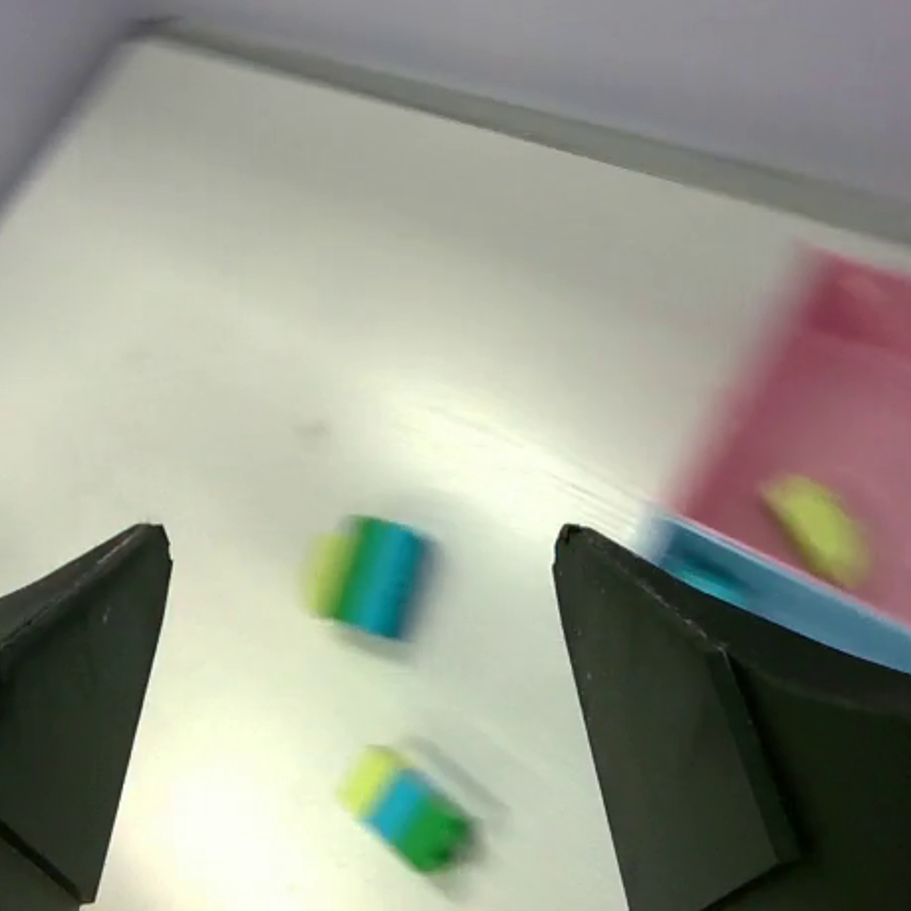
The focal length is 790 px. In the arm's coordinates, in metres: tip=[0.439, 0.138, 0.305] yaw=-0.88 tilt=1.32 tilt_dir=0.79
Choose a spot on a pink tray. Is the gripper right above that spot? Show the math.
Pink tray: pixel (870, 399)
Going straight down, the gripper lands at: (588, 705)
Error right in the picture ≈ 0.159 m
Error up in the picture ≈ 0.139 m
Picture right, in the arm's axes = (cos(yaw), sin(yaw)) = (cos(-0.88), sin(-0.88)) = (0.637, -0.771)
Picture up, in the arm's axes = (-sin(yaw), cos(yaw)) = (0.771, 0.637)
Move = error right × picture right + error up × picture up = 0.159 × (0.637, -0.771) + 0.139 × (0.771, 0.637) = (0.208, -0.034) m
Goal = tip + move = (0.439, 0.138) + (0.208, -0.034) = (0.647, 0.104) m
Length of the move = √(0.208² + (-0.034)²) = 0.211 m
Lined up (within 0.02 m)? 0.211 ≥ 0.02, so no
